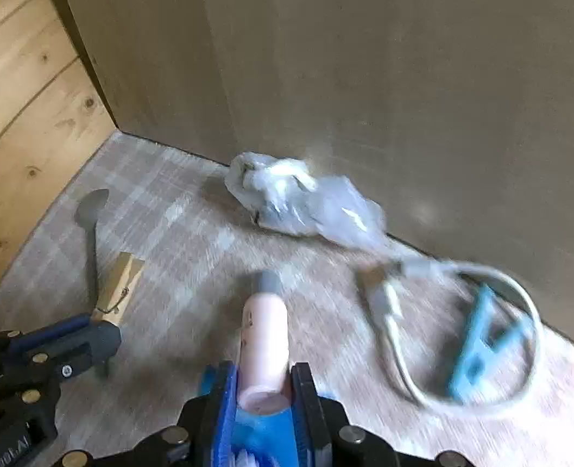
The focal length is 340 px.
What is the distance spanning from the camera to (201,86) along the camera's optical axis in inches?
7.42

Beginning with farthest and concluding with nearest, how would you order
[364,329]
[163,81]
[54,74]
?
[54,74] > [163,81] > [364,329]

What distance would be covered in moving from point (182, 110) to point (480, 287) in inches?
8.52

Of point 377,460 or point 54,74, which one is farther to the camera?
point 54,74

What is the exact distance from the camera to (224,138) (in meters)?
0.21

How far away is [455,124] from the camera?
0.11m

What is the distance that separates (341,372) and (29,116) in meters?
0.33

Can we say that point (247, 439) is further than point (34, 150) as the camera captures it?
No

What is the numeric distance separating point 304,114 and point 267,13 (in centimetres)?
5.4

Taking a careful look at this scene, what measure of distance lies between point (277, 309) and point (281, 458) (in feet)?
0.23

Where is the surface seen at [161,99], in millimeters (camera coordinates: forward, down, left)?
(224, -103, 91)

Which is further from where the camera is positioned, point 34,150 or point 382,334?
point 34,150

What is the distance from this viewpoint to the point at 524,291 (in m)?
0.13

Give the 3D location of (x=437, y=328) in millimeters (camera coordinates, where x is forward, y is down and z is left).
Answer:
(147, 44, -74)

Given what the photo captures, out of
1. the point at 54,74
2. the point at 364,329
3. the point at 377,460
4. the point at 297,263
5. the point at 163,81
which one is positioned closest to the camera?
the point at 377,460

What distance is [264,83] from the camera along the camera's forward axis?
6.25 inches

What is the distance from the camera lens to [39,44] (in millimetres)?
212

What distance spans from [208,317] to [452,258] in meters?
0.13

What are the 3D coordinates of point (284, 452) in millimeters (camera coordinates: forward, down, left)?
(128, 98, 0)

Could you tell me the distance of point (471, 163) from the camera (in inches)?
4.62

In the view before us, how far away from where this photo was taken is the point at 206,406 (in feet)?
0.28

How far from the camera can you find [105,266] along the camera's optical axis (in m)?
0.21

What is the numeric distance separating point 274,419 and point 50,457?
163 mm
